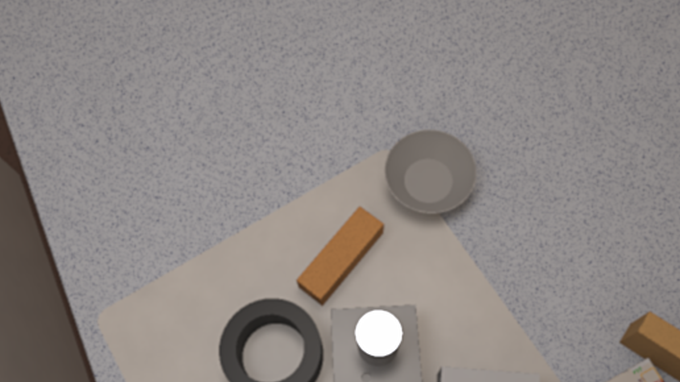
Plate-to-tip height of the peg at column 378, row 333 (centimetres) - 7 centimetres
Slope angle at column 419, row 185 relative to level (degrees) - 0 degrees
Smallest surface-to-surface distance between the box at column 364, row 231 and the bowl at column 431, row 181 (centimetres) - 3 centimetres
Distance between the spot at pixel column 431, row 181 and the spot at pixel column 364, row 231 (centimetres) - 12 centimetres
